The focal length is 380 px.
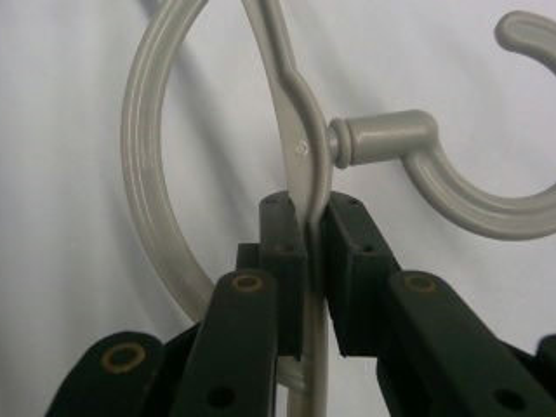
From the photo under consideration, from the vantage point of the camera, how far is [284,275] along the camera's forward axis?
7.4 centimetres

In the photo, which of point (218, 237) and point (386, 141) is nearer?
point (386, 141)

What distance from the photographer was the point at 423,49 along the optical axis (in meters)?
0.19

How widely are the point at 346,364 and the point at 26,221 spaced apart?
0.449ft

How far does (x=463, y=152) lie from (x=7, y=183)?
7.79 inches

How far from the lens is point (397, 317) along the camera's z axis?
65 mm

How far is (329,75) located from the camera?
0.581ft

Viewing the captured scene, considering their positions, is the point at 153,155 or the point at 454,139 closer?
the point at 153,155

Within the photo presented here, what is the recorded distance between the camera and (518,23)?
0.300 ft

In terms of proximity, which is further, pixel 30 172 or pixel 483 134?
pixel 483 134

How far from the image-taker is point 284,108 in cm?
9.3

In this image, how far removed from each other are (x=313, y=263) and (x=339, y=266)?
0.045ft

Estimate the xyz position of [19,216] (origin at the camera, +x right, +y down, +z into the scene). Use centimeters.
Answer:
(-9.9, 0.3, 14.2)

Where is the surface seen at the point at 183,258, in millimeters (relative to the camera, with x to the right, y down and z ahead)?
(-23, 12, 91)

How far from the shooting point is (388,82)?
0.18 meters

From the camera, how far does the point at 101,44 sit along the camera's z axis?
163 millimetres

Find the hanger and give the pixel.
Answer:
[299, 146]

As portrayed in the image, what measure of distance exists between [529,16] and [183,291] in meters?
0.11
